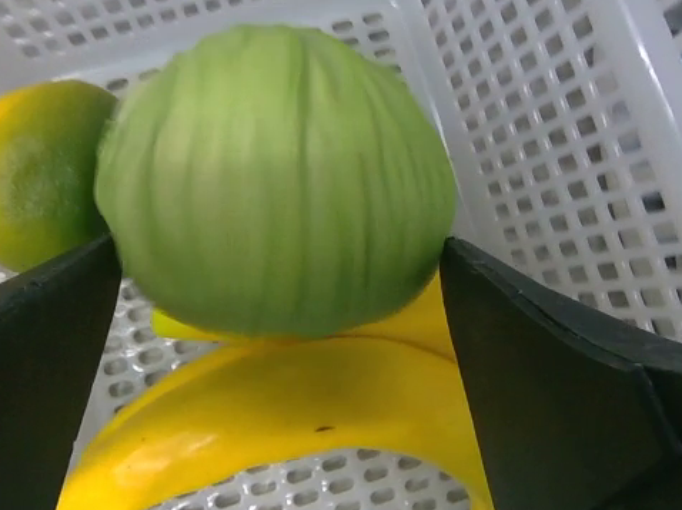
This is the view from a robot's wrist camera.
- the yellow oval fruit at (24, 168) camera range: 165 mm
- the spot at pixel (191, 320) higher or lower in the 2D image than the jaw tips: lower
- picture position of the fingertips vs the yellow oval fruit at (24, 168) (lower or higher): lower
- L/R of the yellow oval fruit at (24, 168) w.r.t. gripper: left
